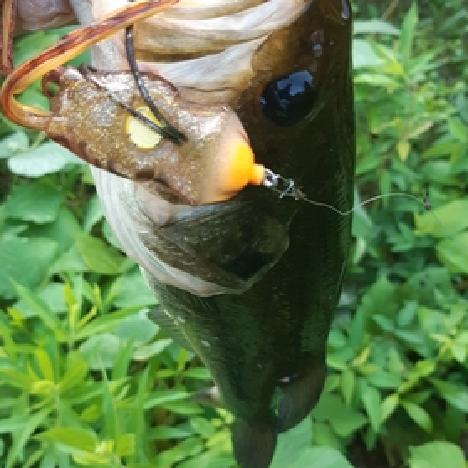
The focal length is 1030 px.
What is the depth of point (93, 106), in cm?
27.0
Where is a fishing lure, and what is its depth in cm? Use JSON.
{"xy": [128, 111], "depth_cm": 27.0}
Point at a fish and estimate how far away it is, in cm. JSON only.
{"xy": [286, 121], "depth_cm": 29.5}
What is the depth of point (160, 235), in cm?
31.8
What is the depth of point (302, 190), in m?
0.32
